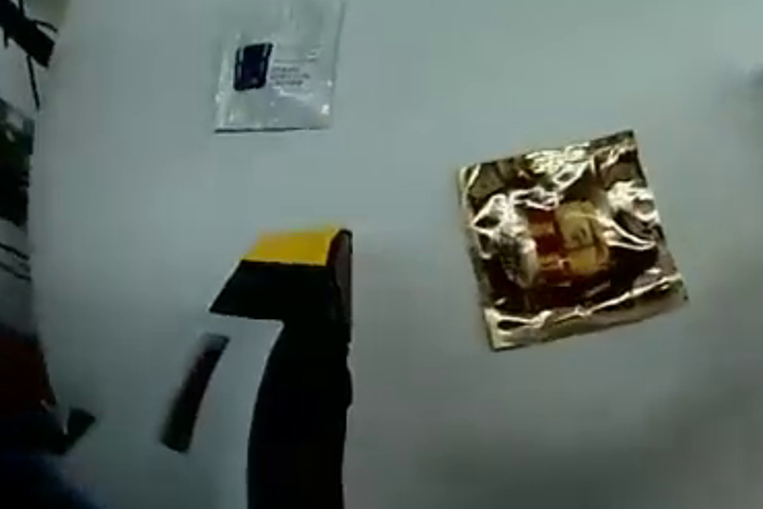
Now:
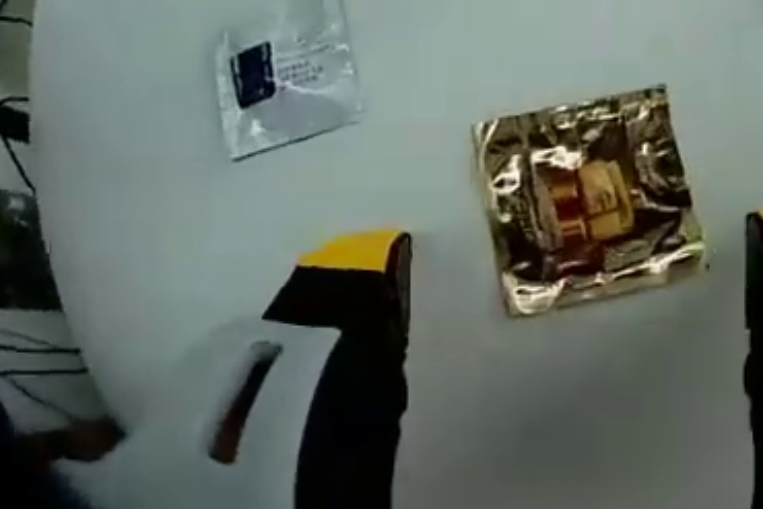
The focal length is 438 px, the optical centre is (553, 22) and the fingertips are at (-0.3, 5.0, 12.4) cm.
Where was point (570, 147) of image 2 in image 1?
[546, 188]
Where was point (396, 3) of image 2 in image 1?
[384, 37]
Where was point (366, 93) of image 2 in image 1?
[338, 106]
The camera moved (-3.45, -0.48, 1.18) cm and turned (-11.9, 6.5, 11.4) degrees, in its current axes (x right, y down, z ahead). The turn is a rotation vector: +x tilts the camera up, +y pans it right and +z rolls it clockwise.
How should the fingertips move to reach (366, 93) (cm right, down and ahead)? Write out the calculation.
Match in image 1: (338, 106)
Lens distortion: too large to triangulate
Depth ~ 14.0 cm
Right of the camera ~ -6.5 cm
Down from the camera ~ 2.5 cm
From the fingertips = (right, down, depth) - fingertips = (-6.5, 2.5, 14.0) - (-0.3, 5.0, 12.4) = (-6.2, -2.5, 1.6) cm
If I closed now, would that point be between the fingertips? no
